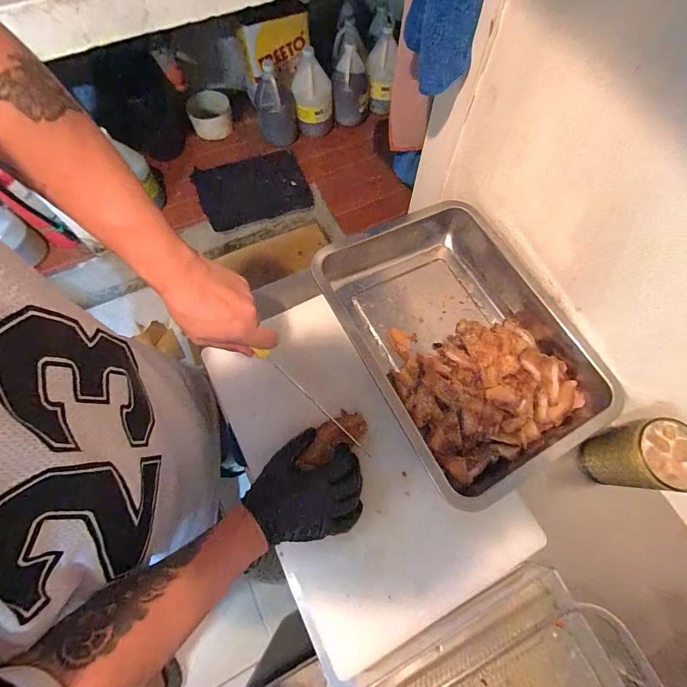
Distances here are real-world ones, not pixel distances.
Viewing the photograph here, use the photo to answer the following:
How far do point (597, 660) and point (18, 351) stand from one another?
61.6 cm

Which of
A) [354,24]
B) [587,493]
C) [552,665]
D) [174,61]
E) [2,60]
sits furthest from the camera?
[174,61]

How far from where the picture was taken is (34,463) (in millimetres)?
246

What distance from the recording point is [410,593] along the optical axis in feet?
1.420

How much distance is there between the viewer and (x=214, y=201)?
1.387m

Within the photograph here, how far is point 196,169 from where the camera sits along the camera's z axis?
4.646 ft

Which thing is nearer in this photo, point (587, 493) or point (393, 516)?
point (393, 516)

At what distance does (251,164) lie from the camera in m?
1.360

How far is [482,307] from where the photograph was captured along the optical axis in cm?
57.6

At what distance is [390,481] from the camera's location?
0.470 meters

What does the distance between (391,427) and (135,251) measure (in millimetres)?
358

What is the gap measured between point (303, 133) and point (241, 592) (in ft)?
5.067

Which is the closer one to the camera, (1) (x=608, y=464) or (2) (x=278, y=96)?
(1) (x=608, y=464)

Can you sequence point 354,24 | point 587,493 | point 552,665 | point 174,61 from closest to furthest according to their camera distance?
point 552,665 < point 587,493 < point 354,24 < point 174,61

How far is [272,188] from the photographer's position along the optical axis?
1.299 meters

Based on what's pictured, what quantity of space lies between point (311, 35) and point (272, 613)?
5.823 ft

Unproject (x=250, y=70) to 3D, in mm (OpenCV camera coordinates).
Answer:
(-319, -944, 1272)

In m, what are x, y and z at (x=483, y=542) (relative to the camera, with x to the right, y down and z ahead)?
(0.174, 0.246, 0.444)

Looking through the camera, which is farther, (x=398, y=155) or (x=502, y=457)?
(x=398, y=155)

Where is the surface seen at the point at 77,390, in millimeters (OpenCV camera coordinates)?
(-205, 37, 284)

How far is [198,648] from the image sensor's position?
41.98 inches

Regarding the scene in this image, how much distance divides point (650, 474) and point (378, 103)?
1.430 meters

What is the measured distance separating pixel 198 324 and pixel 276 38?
1.279 metres
